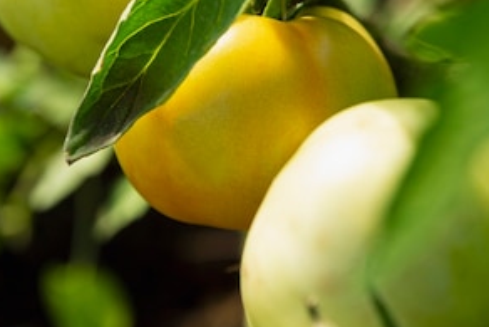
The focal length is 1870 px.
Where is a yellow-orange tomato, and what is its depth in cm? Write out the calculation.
Location: (250, 114)
Edges: (143, 195), (360, 27)
Size in pixels = √((360 - 143)² + (195 - 27)²) = 274 px
Physical size ≈ 7.7 cm
Depth = focal length · physical size / size in pixels = 1870 · 7.7 / 274 = 52.6 cm
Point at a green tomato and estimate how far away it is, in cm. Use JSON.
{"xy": [345, 249], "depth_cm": 45.1}
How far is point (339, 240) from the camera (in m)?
0.451
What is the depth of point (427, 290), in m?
0.450
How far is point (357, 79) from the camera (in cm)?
53.0
